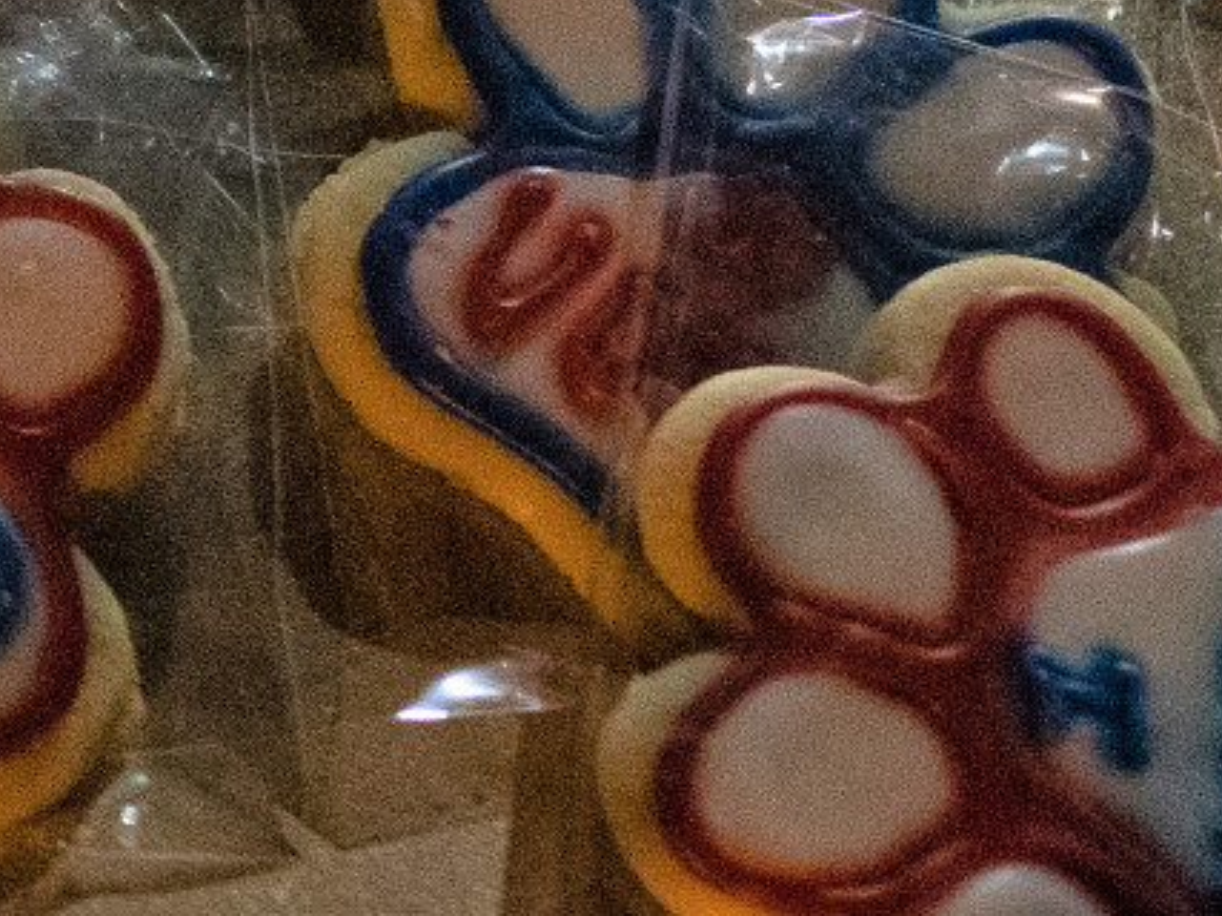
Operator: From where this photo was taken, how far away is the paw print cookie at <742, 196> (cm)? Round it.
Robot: ~24cm
